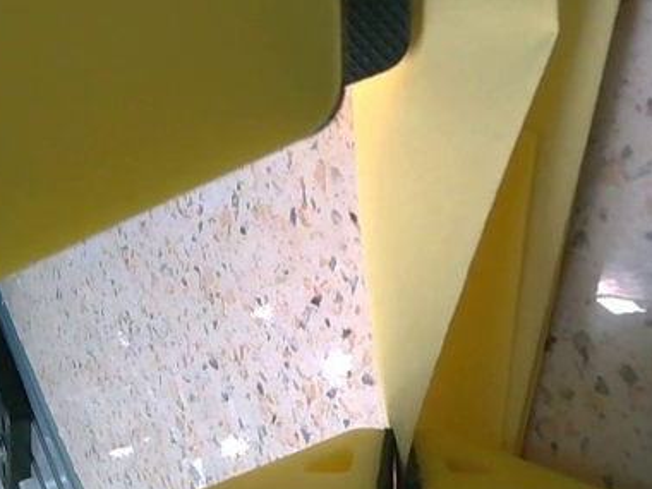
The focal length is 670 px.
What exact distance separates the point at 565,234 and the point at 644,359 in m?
0.016

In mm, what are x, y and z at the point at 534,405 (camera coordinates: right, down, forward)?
(26, 20, 82)

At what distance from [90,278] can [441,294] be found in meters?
0.168

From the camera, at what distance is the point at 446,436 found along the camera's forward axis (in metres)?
0.085

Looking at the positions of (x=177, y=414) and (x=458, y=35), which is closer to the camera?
(x=458, y=35)

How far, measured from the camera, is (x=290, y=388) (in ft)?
0.429

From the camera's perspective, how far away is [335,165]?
0.108m

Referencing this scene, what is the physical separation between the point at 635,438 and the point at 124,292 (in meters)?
0.160

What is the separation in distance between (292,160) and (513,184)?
52 mm

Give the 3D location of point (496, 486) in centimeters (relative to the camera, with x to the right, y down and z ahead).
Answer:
(1.8, 2.6, 7.2)

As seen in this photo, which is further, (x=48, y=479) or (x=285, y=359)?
(x=48, y=479)

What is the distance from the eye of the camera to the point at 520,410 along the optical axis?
82mm

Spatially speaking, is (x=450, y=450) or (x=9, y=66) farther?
(x=450, y=450)

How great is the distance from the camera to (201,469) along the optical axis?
17.4 cm

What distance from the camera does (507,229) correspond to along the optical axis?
0.250ft

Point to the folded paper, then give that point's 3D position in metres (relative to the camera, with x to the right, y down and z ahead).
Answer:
[464, 138], at (0.016, -0.013, 0.078)

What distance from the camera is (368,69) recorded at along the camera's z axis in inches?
3.13

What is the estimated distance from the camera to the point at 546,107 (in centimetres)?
7.0
